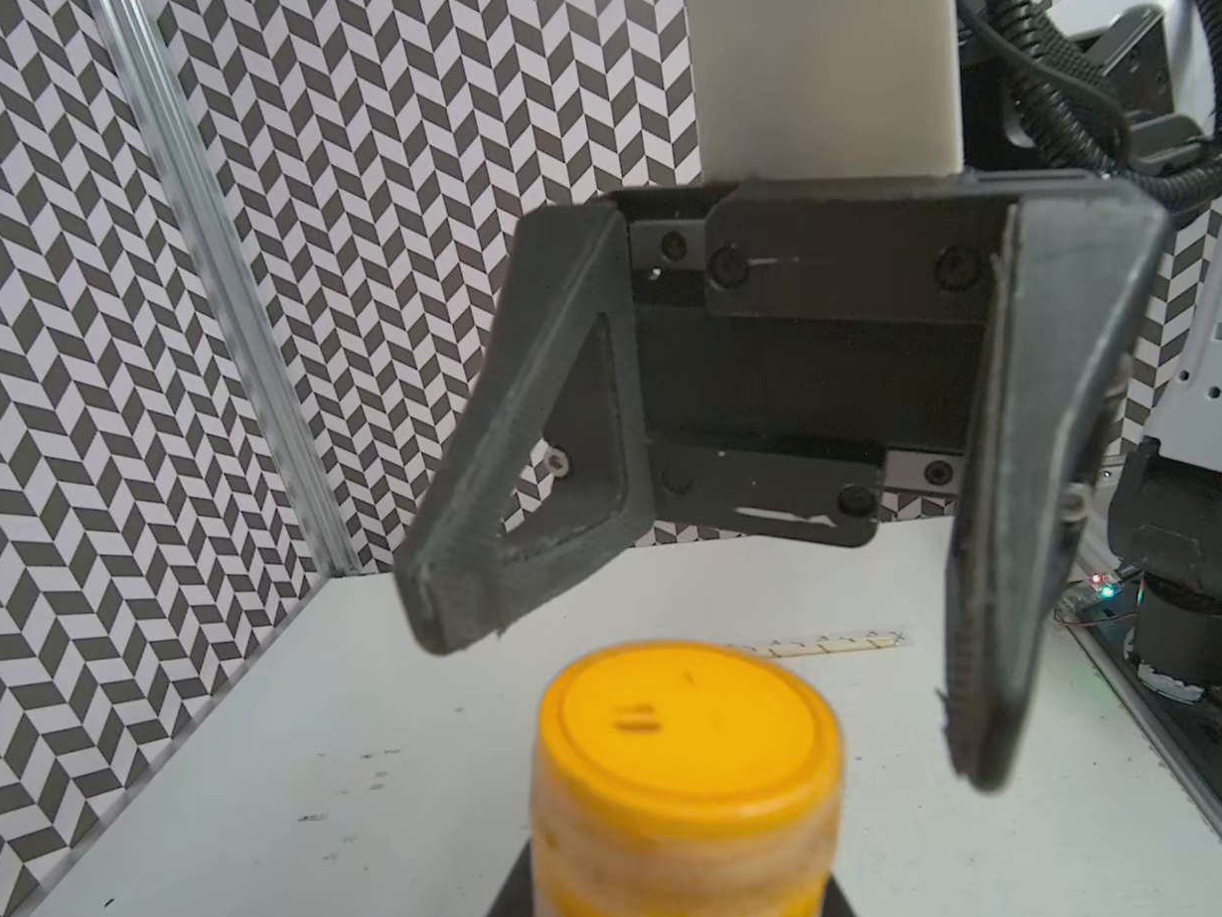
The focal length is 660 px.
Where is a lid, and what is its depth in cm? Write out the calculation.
Position in the image: (691, 741)
Opposite edges: (540, 739), (840, 739)
Size in the image = 840 - 540 = 300 px
Physical size: about 3.0 cm
Distance from the camera = focal length * physical size / size in the image = 660 * 3.0 / 300 = 6.6 cm
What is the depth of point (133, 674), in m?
0.521
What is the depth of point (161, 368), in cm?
57.8
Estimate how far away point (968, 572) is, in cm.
7.8
